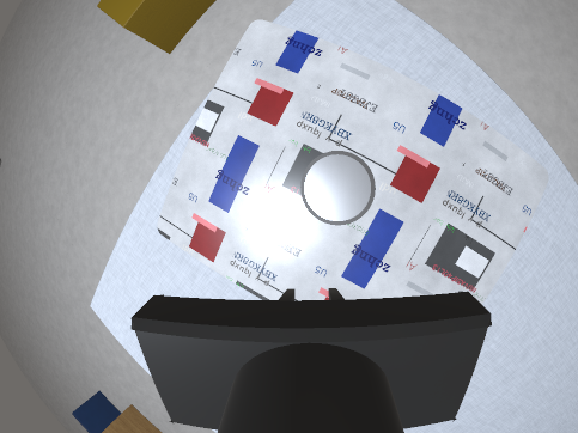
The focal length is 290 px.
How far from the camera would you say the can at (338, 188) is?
Roughly 24 centimeters
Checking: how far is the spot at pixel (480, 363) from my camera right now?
Roughly 34 centimeters
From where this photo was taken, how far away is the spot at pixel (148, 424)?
Roughly 163 centimeters
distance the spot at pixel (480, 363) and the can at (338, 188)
Roughly 37 centimeters
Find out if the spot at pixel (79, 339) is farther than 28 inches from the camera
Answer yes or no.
Yes
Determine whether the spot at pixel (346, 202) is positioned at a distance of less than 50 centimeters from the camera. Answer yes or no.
Yes
